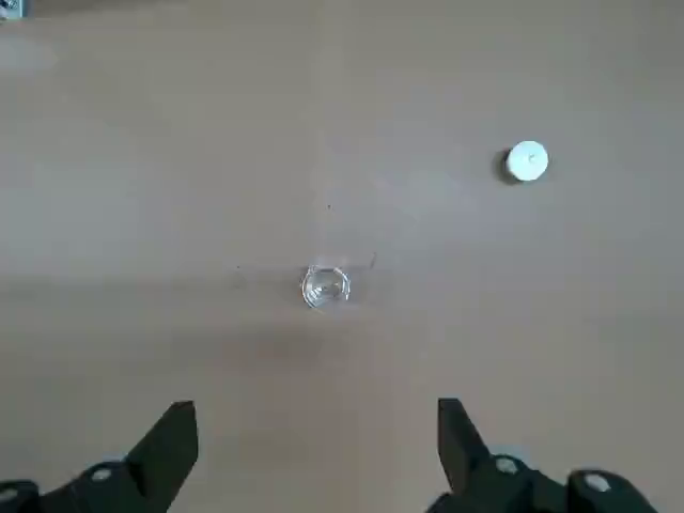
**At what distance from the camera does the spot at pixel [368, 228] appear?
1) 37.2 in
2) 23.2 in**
2)

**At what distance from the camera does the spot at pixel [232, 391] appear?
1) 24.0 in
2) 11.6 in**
1)

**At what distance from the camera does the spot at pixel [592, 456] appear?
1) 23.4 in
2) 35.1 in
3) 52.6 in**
1)

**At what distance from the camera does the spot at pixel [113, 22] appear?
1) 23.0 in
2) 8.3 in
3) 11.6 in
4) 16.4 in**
1)

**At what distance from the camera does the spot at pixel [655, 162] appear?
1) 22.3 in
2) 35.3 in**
1)

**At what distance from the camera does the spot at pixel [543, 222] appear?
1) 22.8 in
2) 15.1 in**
1)

